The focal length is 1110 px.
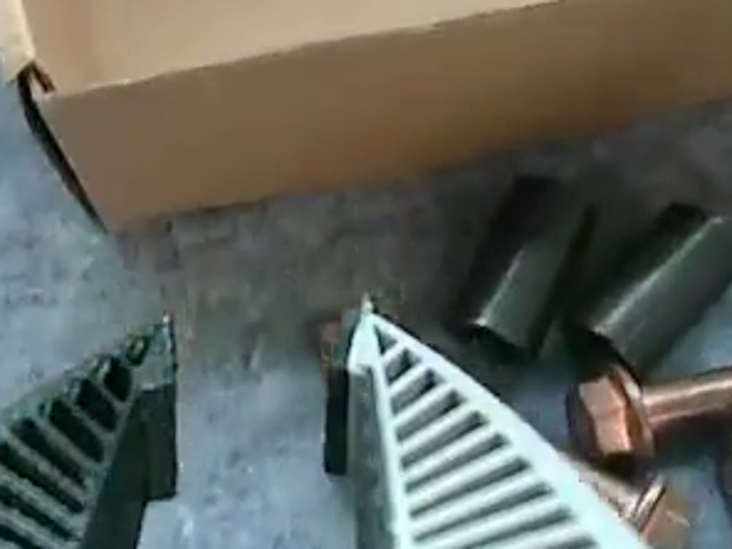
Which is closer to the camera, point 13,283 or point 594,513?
point 594,513

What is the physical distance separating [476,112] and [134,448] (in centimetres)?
12.9

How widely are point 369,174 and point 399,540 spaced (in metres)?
0.16

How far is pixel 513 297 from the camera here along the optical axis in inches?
8.80

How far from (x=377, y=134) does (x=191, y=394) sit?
6.7cm

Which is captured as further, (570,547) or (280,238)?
(280,238)

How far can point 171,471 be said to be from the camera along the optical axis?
0.13m

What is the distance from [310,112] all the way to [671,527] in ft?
0.33

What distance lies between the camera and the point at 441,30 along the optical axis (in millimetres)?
192

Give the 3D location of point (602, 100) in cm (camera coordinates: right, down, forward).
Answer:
(4.9, -3.6, 23.6)

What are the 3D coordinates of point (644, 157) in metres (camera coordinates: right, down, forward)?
(0.060, -0.026, 0.248)

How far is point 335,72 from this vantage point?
19.8 cm

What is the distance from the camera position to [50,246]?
25.2 centimetres

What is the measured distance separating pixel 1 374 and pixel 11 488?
147 mm

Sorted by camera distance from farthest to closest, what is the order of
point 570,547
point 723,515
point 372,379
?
point 723,515 > point 372,379 > point 570,547

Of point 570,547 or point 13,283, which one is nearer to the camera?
point 570,547

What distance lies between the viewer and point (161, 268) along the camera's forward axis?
248 mm

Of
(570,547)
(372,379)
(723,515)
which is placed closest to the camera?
(570,547)

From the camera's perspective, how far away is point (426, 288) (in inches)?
9.51

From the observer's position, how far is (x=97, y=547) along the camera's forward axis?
0.10 meters

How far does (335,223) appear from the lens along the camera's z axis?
24.9 cm

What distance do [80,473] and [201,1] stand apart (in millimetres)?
179

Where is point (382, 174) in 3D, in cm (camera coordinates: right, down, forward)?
(0.4, -2.2, 24.8)
